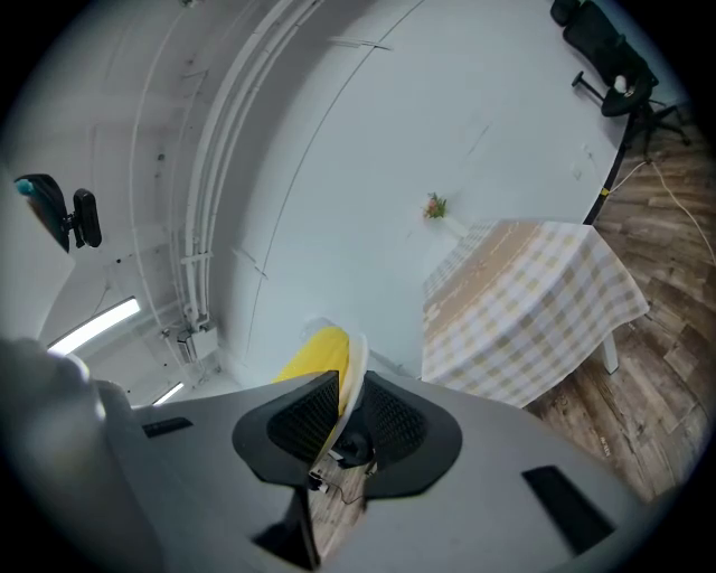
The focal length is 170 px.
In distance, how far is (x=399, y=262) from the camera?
1.270m

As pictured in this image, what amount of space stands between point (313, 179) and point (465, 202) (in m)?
1.173

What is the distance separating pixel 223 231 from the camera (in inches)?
75.37

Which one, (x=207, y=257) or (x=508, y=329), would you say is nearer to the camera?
(x=508, y=329)

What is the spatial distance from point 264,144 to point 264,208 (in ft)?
2.180

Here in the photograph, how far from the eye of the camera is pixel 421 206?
41.64 inches

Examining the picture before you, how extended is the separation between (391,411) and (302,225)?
62.71 inches

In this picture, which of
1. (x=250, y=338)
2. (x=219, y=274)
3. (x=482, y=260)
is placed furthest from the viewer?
(x=250, y=338)

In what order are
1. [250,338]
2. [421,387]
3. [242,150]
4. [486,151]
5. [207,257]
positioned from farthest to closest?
[250,338]
[207,257]
[242,150]
[486,151]
[421,387]

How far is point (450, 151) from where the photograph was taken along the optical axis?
2.800 feet

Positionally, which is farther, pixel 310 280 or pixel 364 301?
pixel 310 280

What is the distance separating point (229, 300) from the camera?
8.033 ft

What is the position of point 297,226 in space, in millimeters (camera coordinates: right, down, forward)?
(-541, -561, 1477)

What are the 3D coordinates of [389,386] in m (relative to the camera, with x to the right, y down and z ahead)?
(0.019, 0.054, 0.083)

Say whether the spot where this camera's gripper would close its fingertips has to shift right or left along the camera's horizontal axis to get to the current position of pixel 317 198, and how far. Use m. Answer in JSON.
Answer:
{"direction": "left", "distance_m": 0.313}

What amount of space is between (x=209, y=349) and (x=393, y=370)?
366.7 centimetres

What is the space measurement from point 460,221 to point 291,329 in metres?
2.114

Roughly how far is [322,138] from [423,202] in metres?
0.953

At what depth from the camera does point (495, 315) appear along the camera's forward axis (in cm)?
37.6

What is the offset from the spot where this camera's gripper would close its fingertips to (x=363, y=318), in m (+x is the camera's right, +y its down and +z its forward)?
(0.079, 0.244, 1.486)

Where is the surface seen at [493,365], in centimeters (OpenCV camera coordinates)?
(36.5, 20.7, 35.1)

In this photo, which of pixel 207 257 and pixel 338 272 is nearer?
pixel 338 272

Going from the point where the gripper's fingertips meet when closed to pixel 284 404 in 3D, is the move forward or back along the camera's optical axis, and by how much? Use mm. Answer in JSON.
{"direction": "back", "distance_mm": 44}

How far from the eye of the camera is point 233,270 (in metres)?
2.110

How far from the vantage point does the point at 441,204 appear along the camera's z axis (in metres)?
0.939

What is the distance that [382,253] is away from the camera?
1.297 m

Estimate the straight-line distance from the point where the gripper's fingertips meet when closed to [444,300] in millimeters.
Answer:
748
